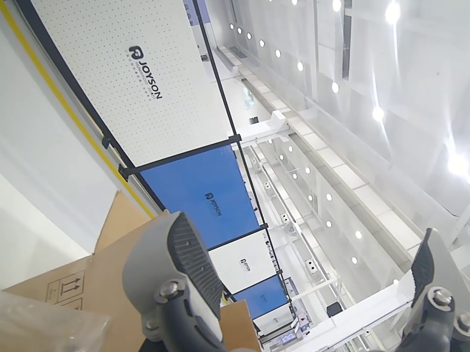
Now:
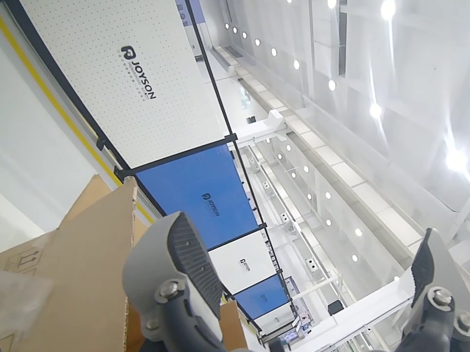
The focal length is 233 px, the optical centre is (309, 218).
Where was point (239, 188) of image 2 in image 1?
[241, 188]
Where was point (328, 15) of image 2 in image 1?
[333, 18]
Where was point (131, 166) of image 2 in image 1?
[136, 164]
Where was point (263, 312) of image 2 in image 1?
[263, 312]
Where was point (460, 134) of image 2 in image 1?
[461, 139]
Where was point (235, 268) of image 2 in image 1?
[236, 268]
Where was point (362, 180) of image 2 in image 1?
[363, 183]
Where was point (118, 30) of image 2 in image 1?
[127, 30]
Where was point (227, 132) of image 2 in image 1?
[231, 133]
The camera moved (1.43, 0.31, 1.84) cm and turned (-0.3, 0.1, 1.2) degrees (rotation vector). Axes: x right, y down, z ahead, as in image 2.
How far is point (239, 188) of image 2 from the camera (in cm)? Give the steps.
Same point in image 1: (241, 188)
Lens distortion: small
Corrected for the turn = (241, 188) rotated by (0.3, -0.1, -1.2) degrees = (240, 188)
Disparity in x = 240 - 239 = 1 px, too small to triangulate
Depth by eye ≈ 290.6 cm
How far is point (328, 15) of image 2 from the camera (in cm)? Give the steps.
Same point in image 1: (333, 18)
Lens distortion: too large to triangulate
Depth by eye ≈ 749.3 cm
